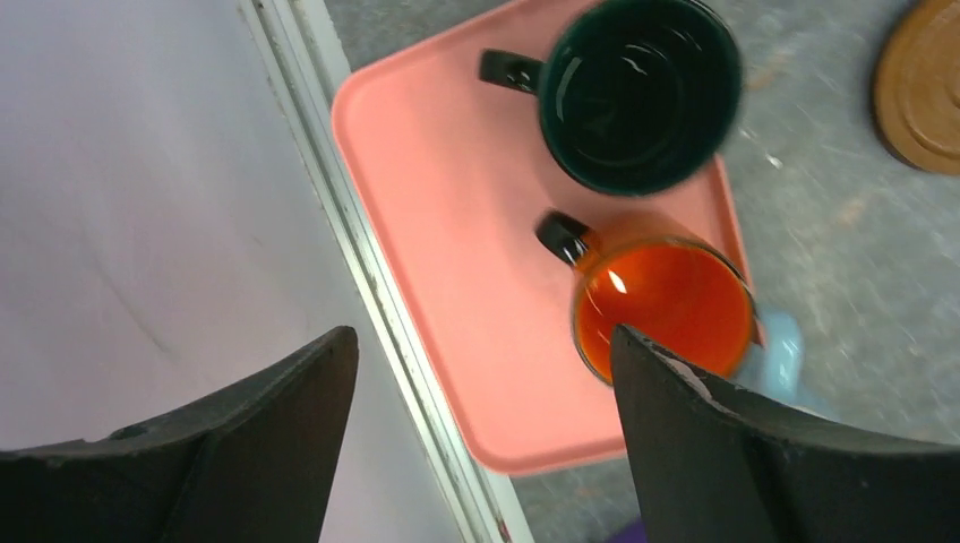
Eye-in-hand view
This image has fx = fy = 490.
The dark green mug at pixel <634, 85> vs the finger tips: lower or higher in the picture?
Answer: Higher.
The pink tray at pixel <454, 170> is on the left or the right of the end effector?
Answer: Left.
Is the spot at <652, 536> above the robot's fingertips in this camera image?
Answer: No.
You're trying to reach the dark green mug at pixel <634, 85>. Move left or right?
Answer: Right.
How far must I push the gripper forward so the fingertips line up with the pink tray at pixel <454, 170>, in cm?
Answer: ~17.5 cm.
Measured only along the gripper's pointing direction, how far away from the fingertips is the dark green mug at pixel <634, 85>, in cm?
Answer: ~17.3 cm.
